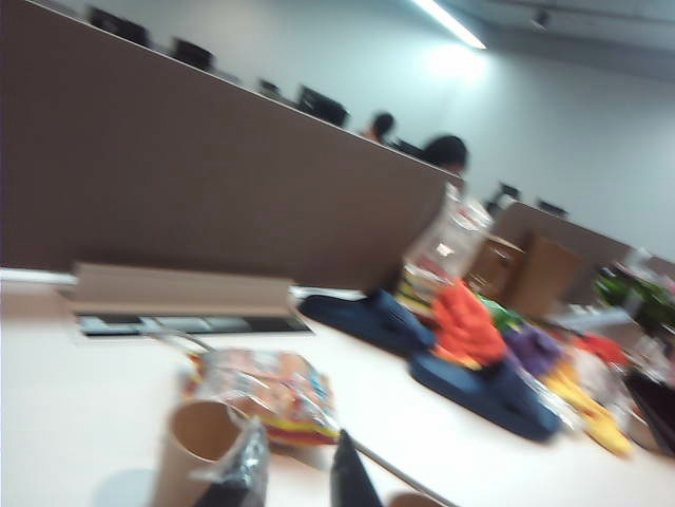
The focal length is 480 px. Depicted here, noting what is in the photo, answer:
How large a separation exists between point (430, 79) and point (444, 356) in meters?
4.639

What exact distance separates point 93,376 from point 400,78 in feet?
15.870

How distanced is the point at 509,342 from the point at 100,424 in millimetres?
817

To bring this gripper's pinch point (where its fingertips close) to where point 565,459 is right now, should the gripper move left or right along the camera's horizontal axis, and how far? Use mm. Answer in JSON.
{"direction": "right", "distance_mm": 365}

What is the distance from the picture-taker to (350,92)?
15.507 feet

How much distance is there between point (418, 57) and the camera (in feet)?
16.088

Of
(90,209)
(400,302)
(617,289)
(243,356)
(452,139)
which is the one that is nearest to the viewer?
(243,356)

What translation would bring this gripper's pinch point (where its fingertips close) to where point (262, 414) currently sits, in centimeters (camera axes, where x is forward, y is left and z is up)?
(41.5, 8.0, -13.2)

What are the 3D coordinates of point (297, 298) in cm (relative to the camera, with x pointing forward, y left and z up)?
(96.1, 9.8, -8.8)

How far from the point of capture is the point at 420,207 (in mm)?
1050

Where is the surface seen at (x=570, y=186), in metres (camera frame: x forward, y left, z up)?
(4.257, -1.979, 0.605)

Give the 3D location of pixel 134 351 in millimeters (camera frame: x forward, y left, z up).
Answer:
(602, 265, -121)

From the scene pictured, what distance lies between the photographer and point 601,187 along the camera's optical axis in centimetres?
408.8

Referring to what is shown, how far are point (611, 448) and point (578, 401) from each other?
0.098 meters

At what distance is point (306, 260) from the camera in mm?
926

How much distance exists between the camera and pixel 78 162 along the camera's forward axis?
599mm

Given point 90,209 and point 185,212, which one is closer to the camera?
point 90,209

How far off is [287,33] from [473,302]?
3.999 m

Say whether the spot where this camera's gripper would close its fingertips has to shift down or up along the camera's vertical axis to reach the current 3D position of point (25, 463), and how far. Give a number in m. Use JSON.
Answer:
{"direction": "down", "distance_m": 0.136}

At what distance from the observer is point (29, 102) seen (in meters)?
0.538

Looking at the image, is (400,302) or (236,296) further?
(400,302)

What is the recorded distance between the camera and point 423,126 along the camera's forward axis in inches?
200.96

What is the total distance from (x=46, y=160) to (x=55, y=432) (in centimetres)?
32.2

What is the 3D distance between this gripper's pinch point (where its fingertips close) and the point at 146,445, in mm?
445

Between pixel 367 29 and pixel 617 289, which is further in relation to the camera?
pixel 367 29

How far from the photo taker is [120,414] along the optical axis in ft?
1.622

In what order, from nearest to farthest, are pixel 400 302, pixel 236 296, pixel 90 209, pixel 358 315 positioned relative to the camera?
pixel 90 209 → pixel 236 296 → pixel 358 315 → pixel 400 302
